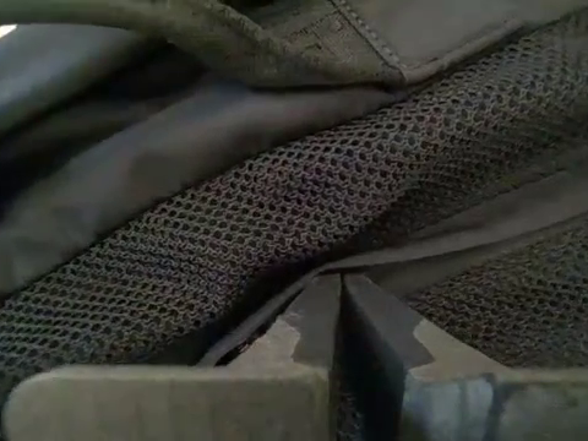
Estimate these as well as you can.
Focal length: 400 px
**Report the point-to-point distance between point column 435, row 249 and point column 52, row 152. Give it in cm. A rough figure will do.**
~11 centimeters

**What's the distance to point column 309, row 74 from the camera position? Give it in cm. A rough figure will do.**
~10 centimeters

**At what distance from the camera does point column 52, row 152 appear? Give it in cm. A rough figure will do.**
~11 centimeters

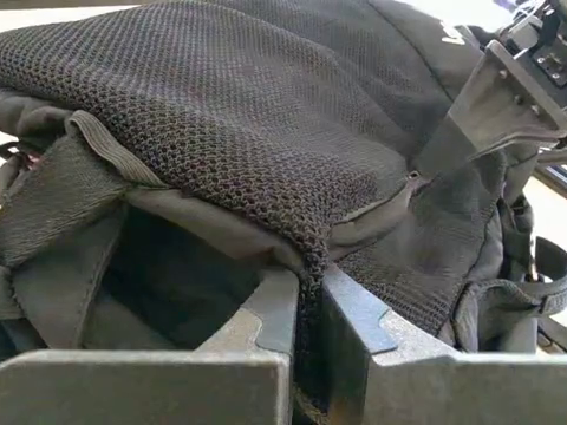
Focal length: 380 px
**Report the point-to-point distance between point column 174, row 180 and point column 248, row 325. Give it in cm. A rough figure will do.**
~5 centimeters

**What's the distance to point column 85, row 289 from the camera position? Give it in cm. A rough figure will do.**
~10 centimeters

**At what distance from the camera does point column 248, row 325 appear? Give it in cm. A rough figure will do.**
~7 centimeters

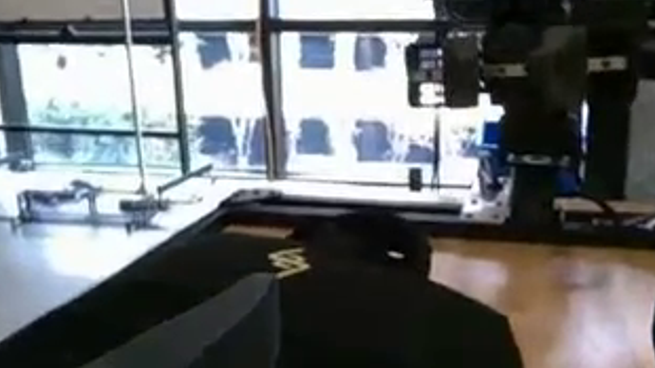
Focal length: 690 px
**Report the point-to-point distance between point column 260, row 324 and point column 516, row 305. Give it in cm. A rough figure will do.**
~53 centimeters

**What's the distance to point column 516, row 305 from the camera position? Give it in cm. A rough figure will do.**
~58 centimeters

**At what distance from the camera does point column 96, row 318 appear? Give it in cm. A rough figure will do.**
~38 centimeters

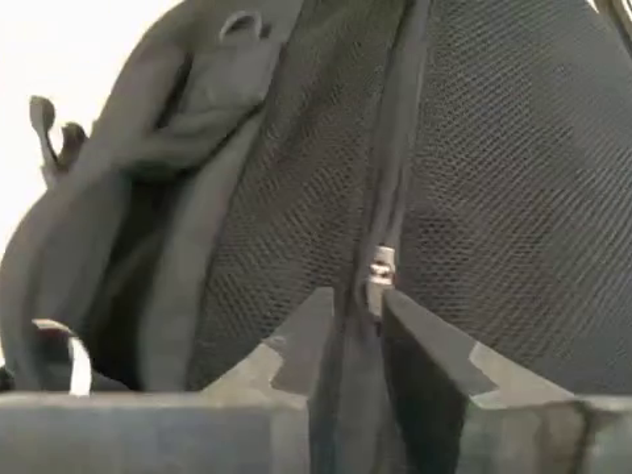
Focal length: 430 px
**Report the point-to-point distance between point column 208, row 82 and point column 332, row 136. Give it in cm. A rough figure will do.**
~5 centimeters

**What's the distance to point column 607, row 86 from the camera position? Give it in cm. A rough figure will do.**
~21 centimeters

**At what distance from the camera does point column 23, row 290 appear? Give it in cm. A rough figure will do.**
~11 centimeters

